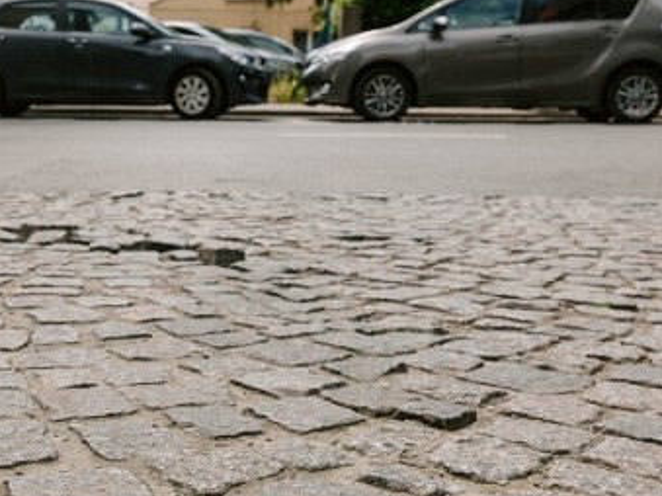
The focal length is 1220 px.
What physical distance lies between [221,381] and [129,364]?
0.33 meters

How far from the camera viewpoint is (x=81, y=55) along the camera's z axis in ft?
52.1

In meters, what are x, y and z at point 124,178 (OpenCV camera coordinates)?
(-1.55, -0.52, 9.08)

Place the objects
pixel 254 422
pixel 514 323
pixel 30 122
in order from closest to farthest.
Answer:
pixel 254 422 < pixel 514 323 < pixel 30 122

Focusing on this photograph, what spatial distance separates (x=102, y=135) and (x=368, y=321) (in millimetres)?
9014

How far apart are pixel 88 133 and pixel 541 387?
1027 cm

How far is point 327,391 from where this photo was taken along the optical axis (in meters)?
3.44

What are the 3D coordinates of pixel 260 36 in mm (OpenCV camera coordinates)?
(-1641, -4865, 28411)

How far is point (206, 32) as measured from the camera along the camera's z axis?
2180 centimetres

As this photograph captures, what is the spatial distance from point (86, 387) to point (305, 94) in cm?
1395

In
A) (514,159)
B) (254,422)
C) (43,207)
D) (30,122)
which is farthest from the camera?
(30,122)

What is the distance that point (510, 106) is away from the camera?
1627cm

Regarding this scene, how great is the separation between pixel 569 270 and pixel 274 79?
15.7m

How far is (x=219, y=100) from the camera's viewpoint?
16033 millimetres

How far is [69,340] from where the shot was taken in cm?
395

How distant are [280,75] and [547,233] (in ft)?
49.5

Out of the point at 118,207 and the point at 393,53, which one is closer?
the point at 118,207

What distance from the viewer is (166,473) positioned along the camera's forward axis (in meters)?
2.67

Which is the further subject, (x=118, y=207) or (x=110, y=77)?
(x=110, y=77)

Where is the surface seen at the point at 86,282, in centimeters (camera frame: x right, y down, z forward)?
(-101, 14, 501)

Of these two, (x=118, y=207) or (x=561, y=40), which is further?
(x=561, y=40)

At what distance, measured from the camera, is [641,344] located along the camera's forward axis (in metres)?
4.23

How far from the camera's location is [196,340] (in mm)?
4020
